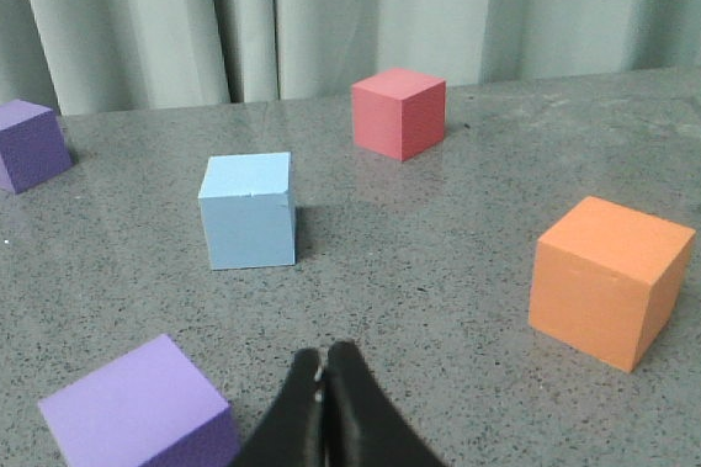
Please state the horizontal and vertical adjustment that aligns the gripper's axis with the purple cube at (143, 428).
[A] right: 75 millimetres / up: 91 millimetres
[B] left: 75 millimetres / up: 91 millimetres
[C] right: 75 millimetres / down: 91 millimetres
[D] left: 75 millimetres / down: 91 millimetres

D

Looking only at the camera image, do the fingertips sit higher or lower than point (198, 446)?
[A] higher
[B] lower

A

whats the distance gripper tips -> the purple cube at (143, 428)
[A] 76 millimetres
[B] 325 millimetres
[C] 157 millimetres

C

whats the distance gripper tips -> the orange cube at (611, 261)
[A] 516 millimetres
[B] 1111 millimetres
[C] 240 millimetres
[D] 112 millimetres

C

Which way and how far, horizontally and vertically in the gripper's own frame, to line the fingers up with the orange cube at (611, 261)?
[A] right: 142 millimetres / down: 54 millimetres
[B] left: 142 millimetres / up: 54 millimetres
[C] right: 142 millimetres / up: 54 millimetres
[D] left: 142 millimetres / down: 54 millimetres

A

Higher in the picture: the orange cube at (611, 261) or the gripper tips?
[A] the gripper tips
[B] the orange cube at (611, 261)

B

